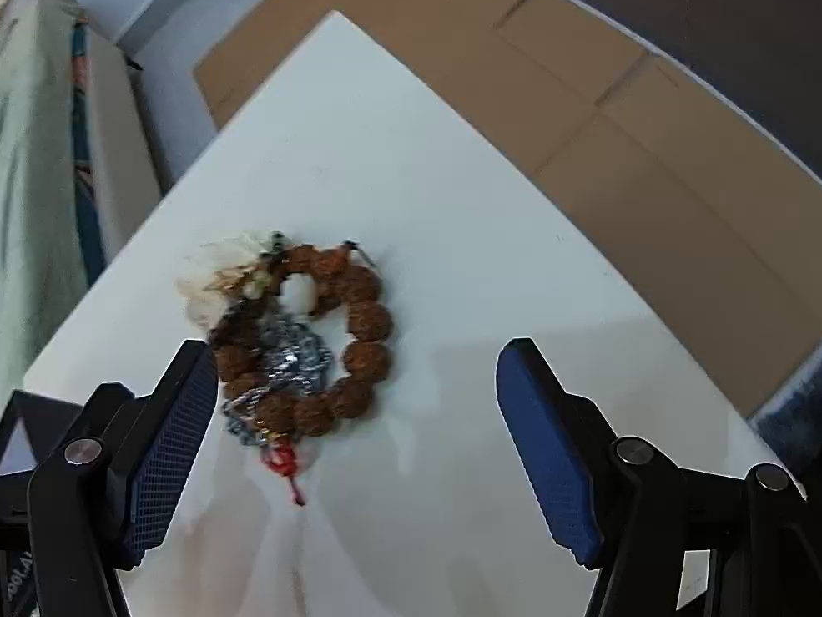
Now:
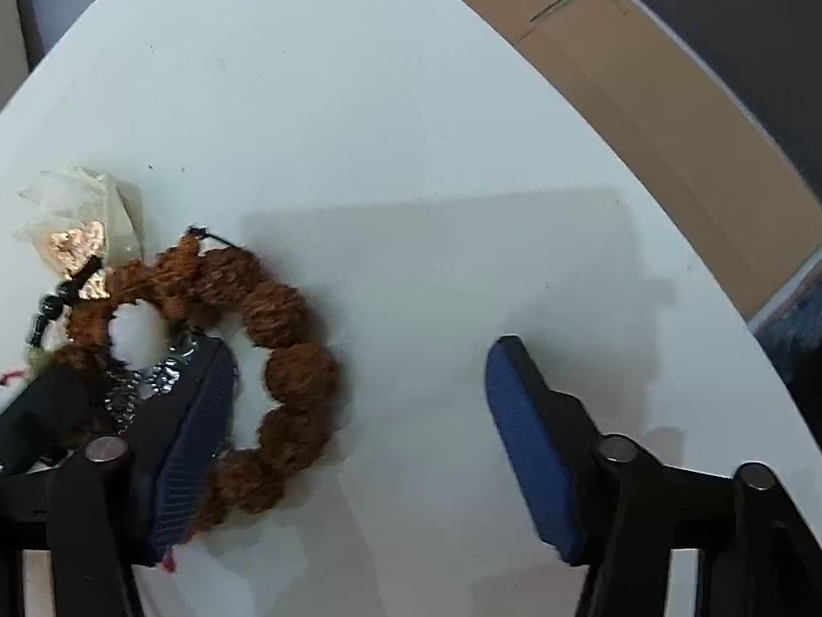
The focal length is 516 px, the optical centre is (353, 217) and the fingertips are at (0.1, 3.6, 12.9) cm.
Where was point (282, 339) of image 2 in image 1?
[362, 337]
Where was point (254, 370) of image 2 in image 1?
[340, 349]
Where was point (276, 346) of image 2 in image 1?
[358, 338]
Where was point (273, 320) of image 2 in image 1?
[360, 324]
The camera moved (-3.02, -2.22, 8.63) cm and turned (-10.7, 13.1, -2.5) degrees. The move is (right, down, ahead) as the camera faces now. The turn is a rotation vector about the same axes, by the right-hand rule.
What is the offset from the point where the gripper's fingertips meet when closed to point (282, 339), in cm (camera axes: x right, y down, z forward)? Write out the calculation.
Match in image 1: (362, 337)
Lens distortion: small
Without the rotation = (362, 337) rotated by (10.7, -13.1, 2.5) degrees = (240, 237)
Disparity in y = 237 − 339 = -102 px
Pixels from centre = 237 − 217 = 20 px
Depth = (focal length × move down − pixels from centre × move ahead) / disparity = (516 × (-2.22) − 20 × 8.63) / (-102) = (-1145.52 − 172.6) / (-102) = -1318.12 / (-102) = 12.9 cm
Right of the camera = (x − centre x) × depth / focal length = (282 − 353) × 12.9 / 516 = -1.8 cm
Down from the camera = (y − centre y) × depth / focal length = (339 − 217) × 12.9 / 516 = 3.0 cm
From the fingertips = (right, down, depth) − fingertips = (-1.8, 3.0, 12.9) − (0.1, 3.6, 12.9) = (-1.9, -0.6, 0.0) cm
Between the fingers? yes
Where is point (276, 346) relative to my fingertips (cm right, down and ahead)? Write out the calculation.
Match in image 1: (358, 338)
Lens distortion: small
Without the rotation = (358, 338) rotated by (10.7, -13.1, 2.5) degrees = (236, 238)
Disparity in y = 238 − 346 = -108 px
Pixels from centre = 238 − 217 = 21 px
Depth = (focal length × move down − pixels from centre × move ahead) / disparity = (516 × (-2.22) − 21 × 8.63) / (-108) = (-1145.52 − 181.23) / (-108) = -1326.75 / (-108) = 12.3 cm
Right of the camera = (x − centre x) × depth / focal length = (276 − 353) × 12.3 / 516 = -1.8 cm
Down from the camera = (y − centre y) × depth / focal length = (346 − 217) × 12.3 / 516 = 3.1 cm
From the fingertips = (right, down, depth) − fingertips = (-1.8, 3.1, 12.3) − (0.1, 3.6, 12.9) = (-1.9, -0.5, -0.6) cm
Between the fingers? maybe
